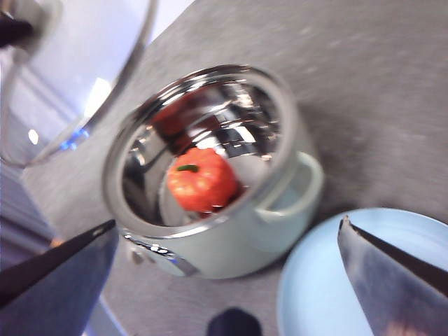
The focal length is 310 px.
The off-center distance of the orange pumpkin at <201, 179> from the gripper centerline is 3 centimetres to the left.
With the gripper as reference, the blue plate at <329, 281> sits to the right.
Measured along the approach axis, the fingertips are short of the blue plate at <329, 281> by 15 centimetres.
Along the tool axis, the orange pumpkin at <201, 179> sits beyond the tool tip by 21 centimetres.
